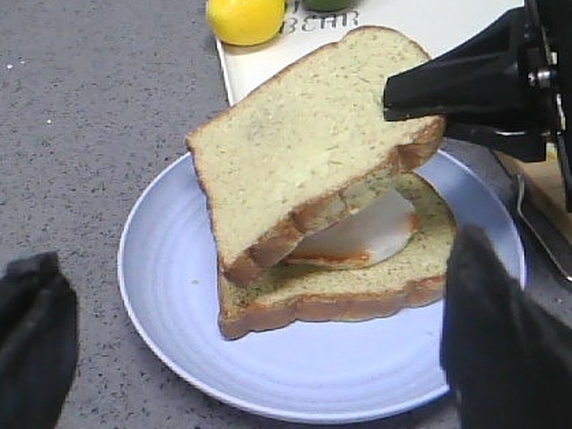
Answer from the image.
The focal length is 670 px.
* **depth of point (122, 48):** 605 mm
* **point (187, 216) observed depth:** 419 mm
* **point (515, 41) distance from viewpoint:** 279 mm
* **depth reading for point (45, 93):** 552 mm
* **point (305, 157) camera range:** 342 mm
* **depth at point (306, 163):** 340 mm
